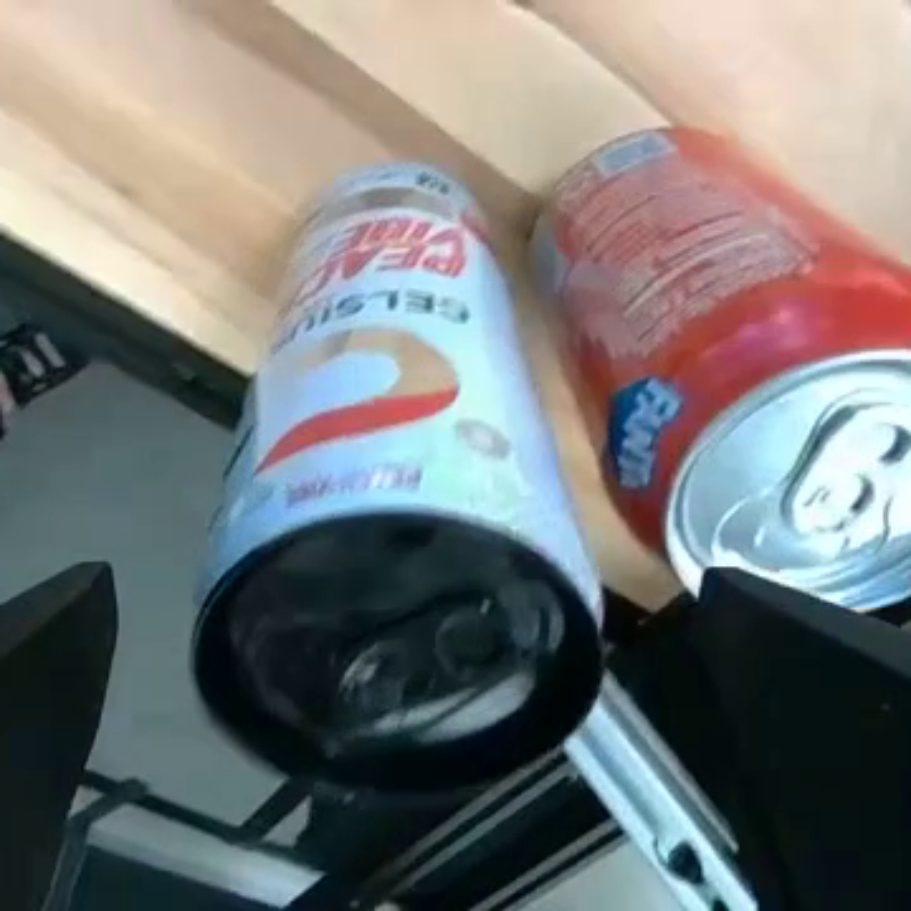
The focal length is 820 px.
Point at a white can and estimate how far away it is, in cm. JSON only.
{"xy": [396, 507], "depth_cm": 10.0}
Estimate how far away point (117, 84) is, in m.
0.22
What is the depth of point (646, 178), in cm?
18.6
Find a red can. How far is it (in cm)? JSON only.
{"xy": [768, 380], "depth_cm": 12.5}
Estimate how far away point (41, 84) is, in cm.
21.8
